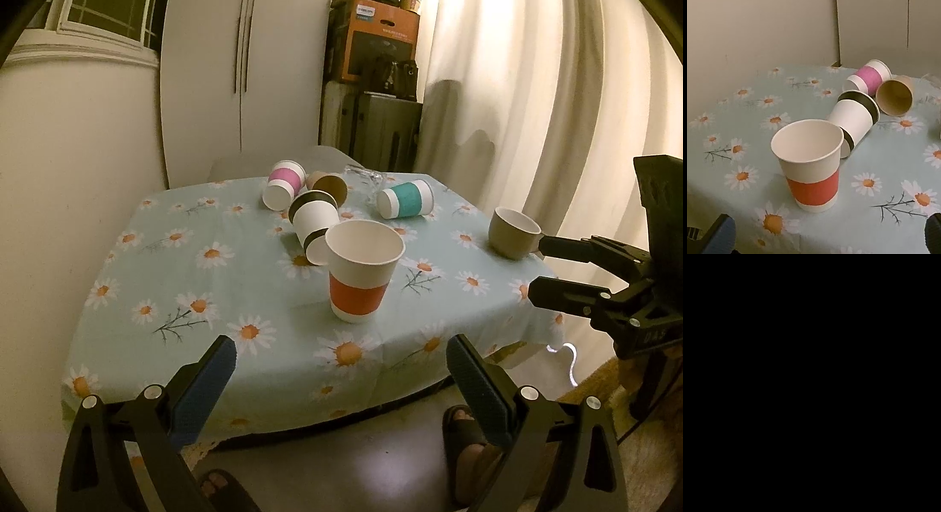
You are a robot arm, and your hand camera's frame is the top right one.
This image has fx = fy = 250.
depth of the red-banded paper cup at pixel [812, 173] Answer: 0.239 meters
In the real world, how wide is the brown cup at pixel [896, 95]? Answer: 0.069 meters
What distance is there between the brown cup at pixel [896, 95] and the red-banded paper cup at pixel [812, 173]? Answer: 0.274 meters
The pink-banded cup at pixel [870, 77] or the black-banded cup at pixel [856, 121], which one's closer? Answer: The black-banded cup
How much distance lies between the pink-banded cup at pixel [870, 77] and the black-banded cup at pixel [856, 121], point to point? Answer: 0.168 meters
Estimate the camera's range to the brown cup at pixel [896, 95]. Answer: 0.438 meters
